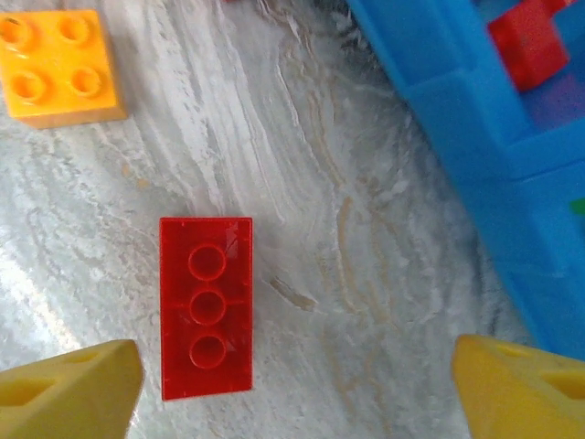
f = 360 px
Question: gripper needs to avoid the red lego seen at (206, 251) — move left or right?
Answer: Right.

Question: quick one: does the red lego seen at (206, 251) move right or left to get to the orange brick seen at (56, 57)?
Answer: Left.

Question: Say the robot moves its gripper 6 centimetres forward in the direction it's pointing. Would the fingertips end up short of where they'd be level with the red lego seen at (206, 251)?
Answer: No.

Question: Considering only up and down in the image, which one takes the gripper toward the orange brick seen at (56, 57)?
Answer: Up.

